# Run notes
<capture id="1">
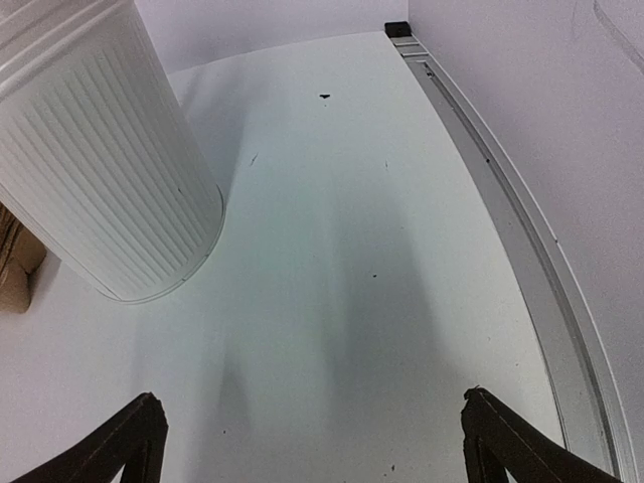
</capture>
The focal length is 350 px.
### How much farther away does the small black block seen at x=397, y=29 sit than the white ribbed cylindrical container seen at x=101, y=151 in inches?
about 9.7 inches

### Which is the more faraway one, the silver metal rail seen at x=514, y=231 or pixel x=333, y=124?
pixel x=333, y=124

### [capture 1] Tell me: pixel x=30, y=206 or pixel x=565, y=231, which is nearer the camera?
pixel x=30, y=206

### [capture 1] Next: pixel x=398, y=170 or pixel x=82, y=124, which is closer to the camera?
pixel x=82, y=124

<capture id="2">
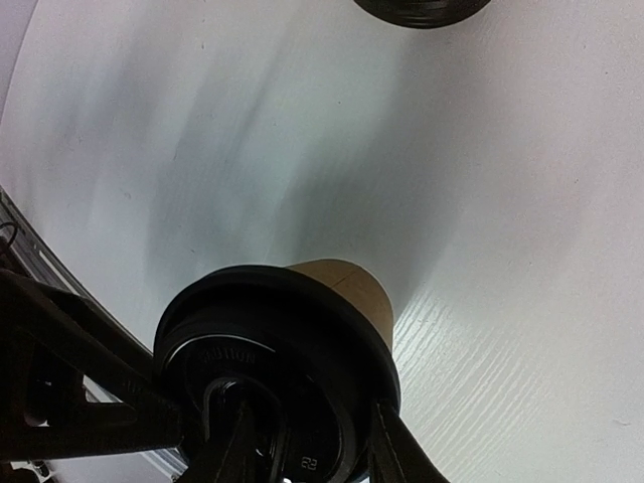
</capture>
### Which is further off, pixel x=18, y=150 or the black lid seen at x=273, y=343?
pixel x=18, y=150

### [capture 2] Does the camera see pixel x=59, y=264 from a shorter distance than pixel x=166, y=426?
no

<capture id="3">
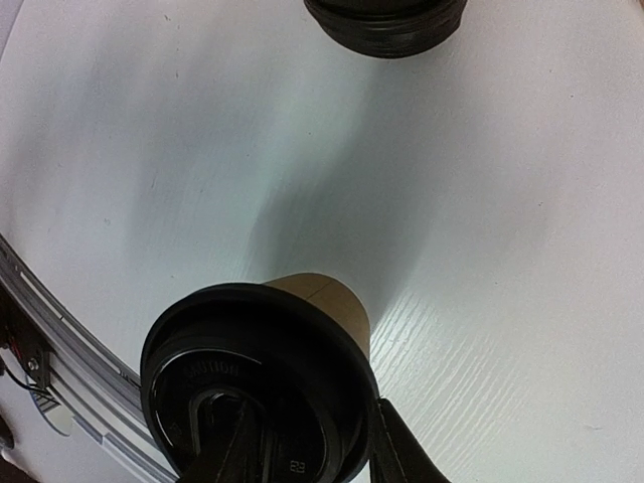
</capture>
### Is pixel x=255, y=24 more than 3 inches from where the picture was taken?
yes

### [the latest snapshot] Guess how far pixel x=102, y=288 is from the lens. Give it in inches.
about 9.8 inches

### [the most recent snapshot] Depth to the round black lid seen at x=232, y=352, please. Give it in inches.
about 3.5 inches

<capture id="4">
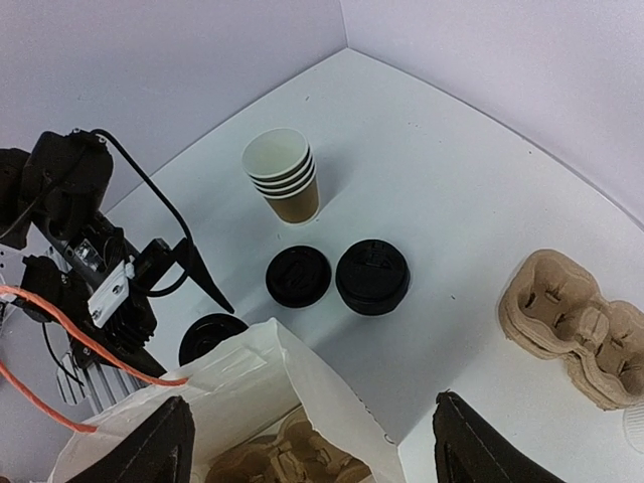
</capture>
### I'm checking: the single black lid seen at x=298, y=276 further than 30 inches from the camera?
no

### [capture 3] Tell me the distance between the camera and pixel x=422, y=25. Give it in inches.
about 5.3 inches

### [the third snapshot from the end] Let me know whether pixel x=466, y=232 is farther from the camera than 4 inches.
yes

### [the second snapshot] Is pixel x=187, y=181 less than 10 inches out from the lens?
yes

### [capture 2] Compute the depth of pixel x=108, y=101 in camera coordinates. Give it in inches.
about 9.3 inches

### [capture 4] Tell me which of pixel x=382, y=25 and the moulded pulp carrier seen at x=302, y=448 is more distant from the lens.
pixel x=382, y=25

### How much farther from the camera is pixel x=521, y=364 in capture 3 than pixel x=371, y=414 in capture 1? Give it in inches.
1.5 inches

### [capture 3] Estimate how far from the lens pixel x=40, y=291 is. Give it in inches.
about 11.1 inches

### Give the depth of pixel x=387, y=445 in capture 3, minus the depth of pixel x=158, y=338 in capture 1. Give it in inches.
-3.7 inches

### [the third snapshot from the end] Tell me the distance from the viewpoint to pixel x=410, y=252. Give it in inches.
about 6.9 inches

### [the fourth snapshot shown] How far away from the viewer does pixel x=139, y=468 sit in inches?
about 2.4 inches

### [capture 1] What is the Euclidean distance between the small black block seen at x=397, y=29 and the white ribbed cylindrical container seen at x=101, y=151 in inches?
about 15.0 inches

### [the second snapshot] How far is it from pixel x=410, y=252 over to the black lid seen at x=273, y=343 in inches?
about 4.3 inches

